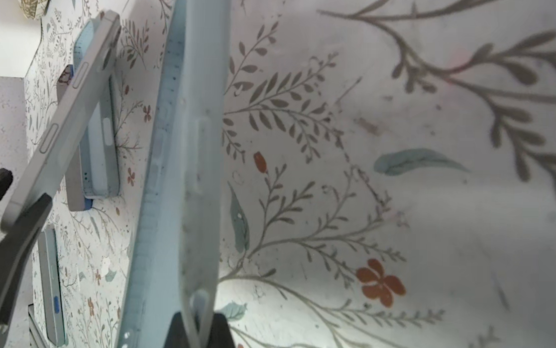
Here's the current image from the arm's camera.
Judging by eye, the spot at pixel 521,27 is 0.094 meters from the camera.
The Euclidean distance from the spot at pixel 429,321 to the spot at pixel 20,154 measures 0.745 meters.
The camera sees the spot at pixel 371,72 at a depth of 0.117 meters.
From the viewpoint of this photo, the spot at pixel 460,145 is 0.105 meters away.
